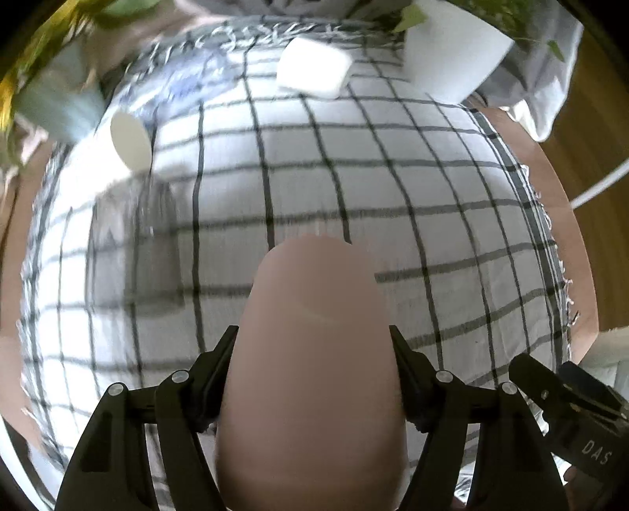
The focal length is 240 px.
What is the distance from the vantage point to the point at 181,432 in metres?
0.049

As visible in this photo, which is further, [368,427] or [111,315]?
[111,315]

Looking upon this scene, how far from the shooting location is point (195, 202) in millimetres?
180

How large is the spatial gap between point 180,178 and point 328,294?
0.185 m

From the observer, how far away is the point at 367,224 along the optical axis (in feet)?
0.606

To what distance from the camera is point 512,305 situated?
17.5cm

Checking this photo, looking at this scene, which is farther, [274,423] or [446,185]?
[446,185]

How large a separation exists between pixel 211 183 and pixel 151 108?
0.580ft

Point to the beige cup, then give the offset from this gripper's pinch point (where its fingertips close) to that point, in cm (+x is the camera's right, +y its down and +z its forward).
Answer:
[310,353], offset (0.0, -0.7, -5.5)

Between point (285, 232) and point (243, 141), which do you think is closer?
point (285, 232)

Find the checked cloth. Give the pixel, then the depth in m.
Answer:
(393, 165), 0.204 m

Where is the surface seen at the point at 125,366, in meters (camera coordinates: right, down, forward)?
(-0.152, 0.081, 0.141)

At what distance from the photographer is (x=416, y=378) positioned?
0.236ft

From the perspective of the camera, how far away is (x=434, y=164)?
0.209 metres

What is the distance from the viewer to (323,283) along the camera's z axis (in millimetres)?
85

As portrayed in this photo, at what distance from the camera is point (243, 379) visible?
2.80 inches

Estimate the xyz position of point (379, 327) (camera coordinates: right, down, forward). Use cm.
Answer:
(2.7, 2.4, 9.1)

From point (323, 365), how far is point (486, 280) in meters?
0.189

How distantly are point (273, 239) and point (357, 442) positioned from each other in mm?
145
